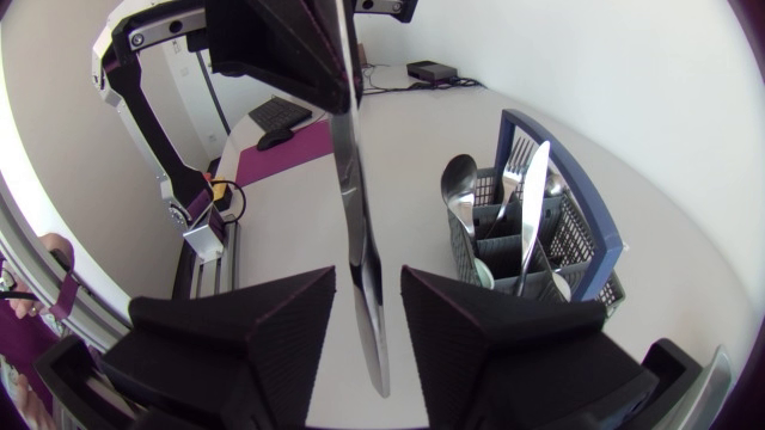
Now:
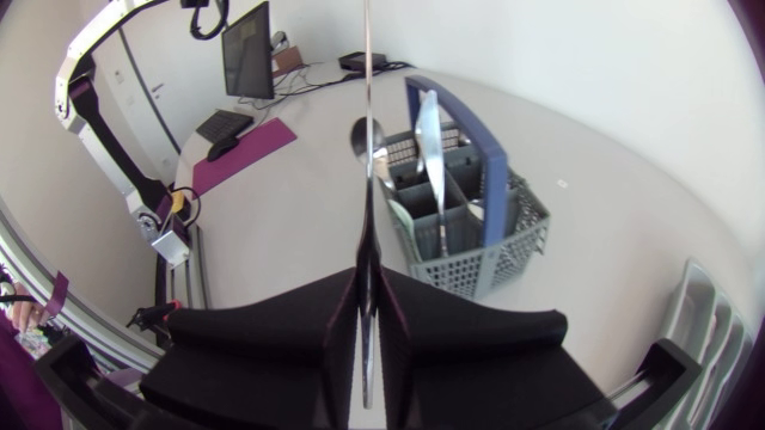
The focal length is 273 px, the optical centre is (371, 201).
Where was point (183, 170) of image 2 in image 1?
[230, 152]
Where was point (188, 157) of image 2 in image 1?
[237, 139]
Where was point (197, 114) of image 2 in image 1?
[252, 96]
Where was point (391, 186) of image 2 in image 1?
[471, 232]
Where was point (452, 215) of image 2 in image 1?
[532, 278]
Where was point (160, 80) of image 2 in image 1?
hidden
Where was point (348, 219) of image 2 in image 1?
[406, 248]
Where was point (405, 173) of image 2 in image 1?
[484, 217]
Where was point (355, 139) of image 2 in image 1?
[448, 180]
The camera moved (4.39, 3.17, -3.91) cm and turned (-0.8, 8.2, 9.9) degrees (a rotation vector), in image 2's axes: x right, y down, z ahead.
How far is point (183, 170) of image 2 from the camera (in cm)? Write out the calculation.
In image 1: (230, 152)
Lens distortion: too large to triangulate
Estimated depth ≈ 80.6 cm
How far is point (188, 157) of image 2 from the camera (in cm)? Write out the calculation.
In image 1: (237, 139)
Lens distortion: too large to triangulate
Estimated depth ≈ 89.0 cm
